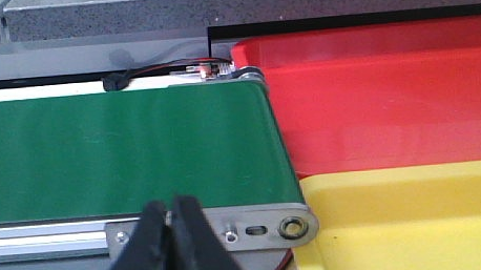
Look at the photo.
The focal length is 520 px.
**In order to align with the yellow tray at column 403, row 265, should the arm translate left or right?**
Right.

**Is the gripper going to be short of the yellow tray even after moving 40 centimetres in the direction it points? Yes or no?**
No.

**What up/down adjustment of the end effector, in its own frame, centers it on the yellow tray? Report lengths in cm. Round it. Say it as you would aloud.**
Fourteen centimetres down.

